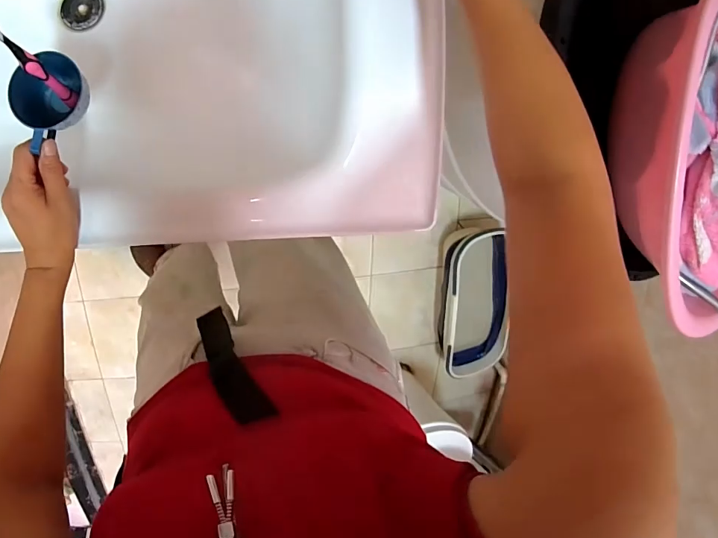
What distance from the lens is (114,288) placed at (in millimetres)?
1187

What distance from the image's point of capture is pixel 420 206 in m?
0.487

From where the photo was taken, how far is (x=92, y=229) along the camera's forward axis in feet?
1.381

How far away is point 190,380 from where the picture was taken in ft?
1.344

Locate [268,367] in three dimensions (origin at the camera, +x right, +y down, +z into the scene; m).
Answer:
(-0.077, 0.088, 0.391)

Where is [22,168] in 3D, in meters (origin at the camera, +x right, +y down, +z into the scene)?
(-0.292, -0.085, 0.315)

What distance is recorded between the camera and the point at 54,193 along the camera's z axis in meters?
0.334

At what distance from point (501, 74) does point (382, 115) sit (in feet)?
0.548

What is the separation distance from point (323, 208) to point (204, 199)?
0.125 m

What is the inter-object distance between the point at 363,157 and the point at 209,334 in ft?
0.796

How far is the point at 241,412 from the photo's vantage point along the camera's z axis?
0.348m

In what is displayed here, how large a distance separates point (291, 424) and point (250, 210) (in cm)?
22.9

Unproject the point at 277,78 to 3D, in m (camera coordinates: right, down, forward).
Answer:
(-0.087, -0.213, 0.476)

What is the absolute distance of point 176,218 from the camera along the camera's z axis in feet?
1.452

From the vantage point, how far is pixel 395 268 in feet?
4.853

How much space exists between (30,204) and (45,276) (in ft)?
0.220

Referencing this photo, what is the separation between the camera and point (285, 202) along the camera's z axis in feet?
1.536

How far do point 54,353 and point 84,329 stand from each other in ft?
3.358
